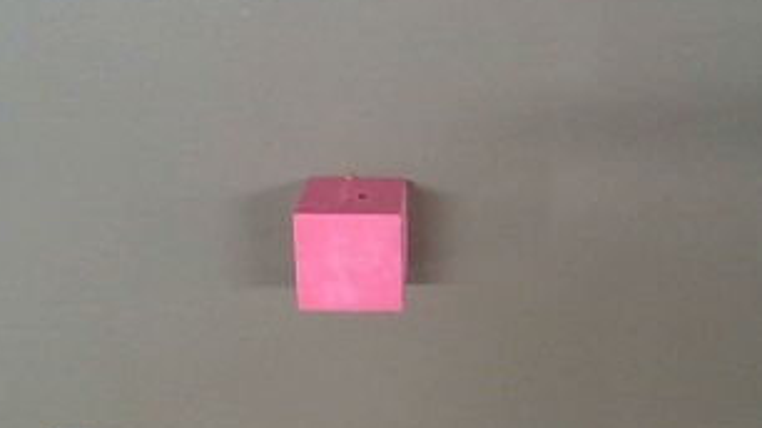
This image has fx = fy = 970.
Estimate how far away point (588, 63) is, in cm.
56.7
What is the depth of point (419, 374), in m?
0.62
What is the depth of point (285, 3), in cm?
55.7
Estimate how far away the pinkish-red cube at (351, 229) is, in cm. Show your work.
Real size ~ 7.7 cm
Edges: (351, 177), (351, 309)
Size in pixels = 309 - 177 = 132 px
Depth = focal length * real size / size in pixels = 970 * 7.7 / 132 = 56.6 cm
